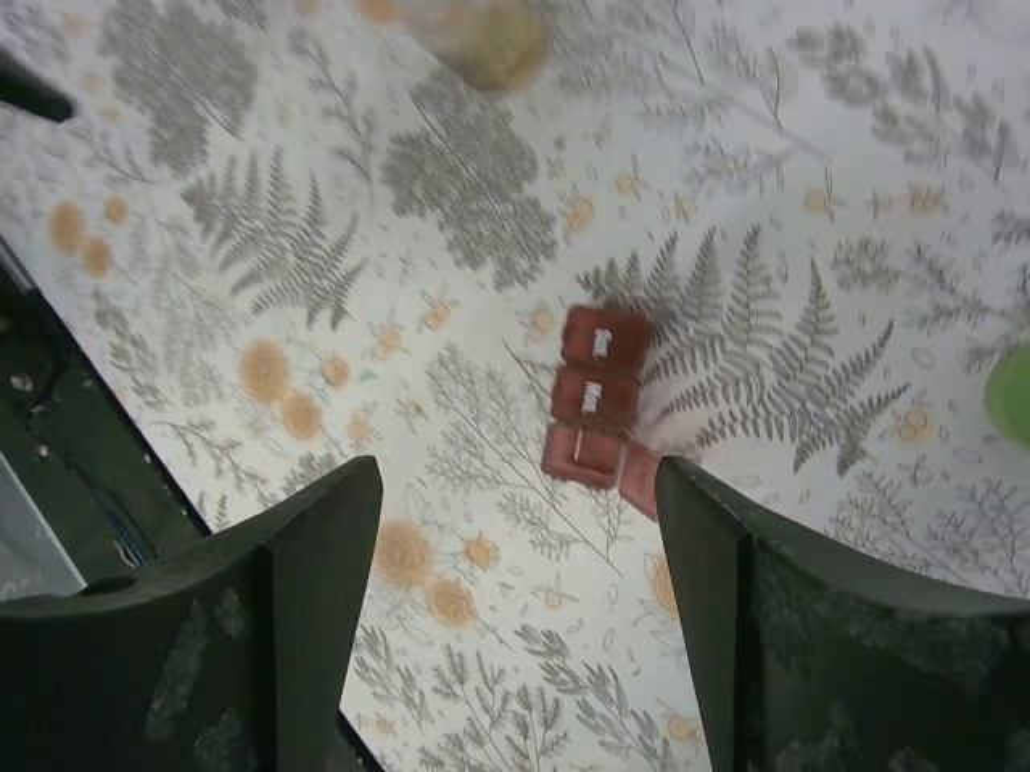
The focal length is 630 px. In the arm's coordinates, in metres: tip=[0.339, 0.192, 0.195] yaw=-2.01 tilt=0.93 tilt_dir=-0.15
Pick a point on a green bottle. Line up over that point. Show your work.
Green bottle: at (1006, 398)
Going straight down, the gripper lands at: (646, 434)
Error right in the picture ≈ 0.150 m
Error up in the picture ≈ 0.017 m
Picture right, in the arm's axes = (cos(yaw), sin(yaw)) = (cos(-2.01), sin(-2.01)) = (-0.425, -0.905)
Picture up, in the arm's axes = (-sin(yaw), cos(yaw)) = (0.905, -0.425)
Move = error right · picture right + error up · picture up = 0.150 · (-0.425, -0.905) + 0.017 · (0.905, -0.425) = (-0.048, -0.143) m
New position = tip + move = (0.339, 0.192) + (-0.048, -0.143) = (0.291, 0.049) m
Length of the move = √((-0.048)² + (-0.143)²) = 0.151 m
Lined up to begin with (within 0.02 m)? 0.151 ≥ 0.02, so no
